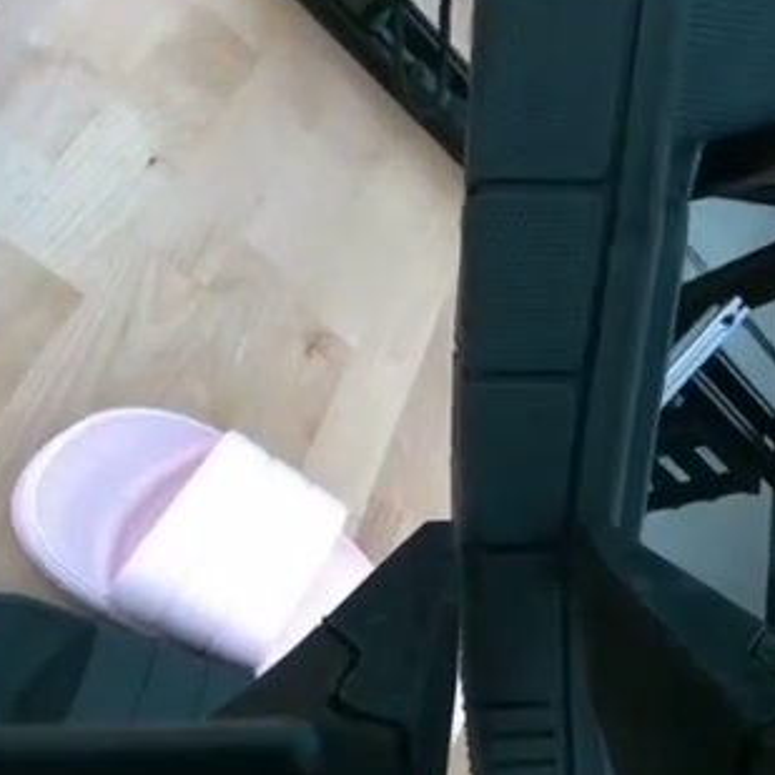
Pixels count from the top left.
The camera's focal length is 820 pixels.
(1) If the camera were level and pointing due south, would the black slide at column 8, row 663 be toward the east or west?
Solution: east
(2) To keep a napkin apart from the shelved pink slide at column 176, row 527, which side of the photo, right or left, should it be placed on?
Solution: right
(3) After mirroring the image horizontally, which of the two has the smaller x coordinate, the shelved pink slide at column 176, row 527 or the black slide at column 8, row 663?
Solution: the shelved pink slide
